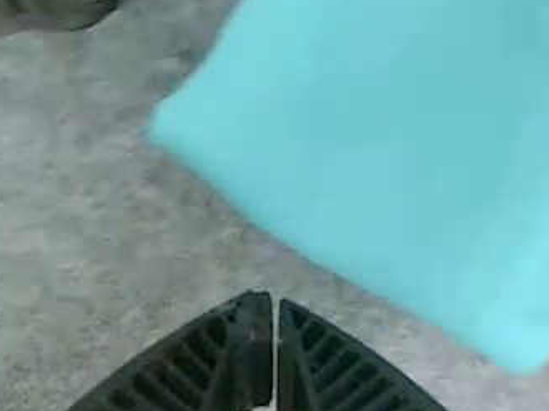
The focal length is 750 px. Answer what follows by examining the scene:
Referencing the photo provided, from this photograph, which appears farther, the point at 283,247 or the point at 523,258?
the point at 283,247

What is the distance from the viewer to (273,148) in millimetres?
213

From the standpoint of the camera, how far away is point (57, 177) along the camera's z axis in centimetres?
25.5

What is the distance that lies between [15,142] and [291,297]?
10.8cm

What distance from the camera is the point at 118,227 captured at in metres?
0.26

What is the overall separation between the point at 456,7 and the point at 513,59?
0.02 metres

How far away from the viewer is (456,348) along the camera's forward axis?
0.29 m

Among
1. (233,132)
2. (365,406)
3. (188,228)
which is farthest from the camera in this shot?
(188,228)

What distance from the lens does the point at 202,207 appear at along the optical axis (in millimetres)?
263

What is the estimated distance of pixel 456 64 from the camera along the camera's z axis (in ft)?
0.72

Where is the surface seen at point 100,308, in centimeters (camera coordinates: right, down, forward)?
(-6.0, 3.6, 26.6)

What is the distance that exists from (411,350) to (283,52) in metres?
0.13

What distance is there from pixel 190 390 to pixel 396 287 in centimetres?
13.0

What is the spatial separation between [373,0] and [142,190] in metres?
0.10

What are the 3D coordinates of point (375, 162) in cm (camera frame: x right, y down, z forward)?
(3.0, -1.3, 21.9)

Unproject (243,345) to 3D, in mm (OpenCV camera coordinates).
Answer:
(-5, 23, 123)

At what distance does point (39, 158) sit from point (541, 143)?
161mm

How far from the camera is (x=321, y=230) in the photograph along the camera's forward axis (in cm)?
22.1

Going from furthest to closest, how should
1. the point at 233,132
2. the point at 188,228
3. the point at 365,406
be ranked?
the point at 188,228 → the point at 233,132 → the point at 365,406

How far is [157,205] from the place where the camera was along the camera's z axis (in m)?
0.26

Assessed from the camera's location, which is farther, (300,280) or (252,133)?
(300,280)

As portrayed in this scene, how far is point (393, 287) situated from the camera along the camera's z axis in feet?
0.75
